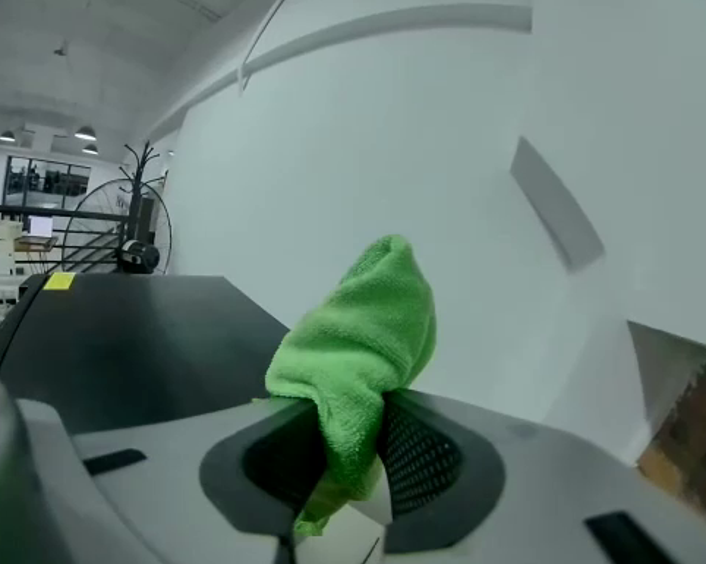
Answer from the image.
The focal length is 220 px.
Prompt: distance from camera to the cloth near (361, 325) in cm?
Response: 9.5cm

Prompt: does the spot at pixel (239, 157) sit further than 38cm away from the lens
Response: Yes

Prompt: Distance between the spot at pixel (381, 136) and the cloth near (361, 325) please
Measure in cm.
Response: 57.3cm

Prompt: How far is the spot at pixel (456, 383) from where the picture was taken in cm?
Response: 42.5cm

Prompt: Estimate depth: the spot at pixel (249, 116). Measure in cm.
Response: 80.7cm

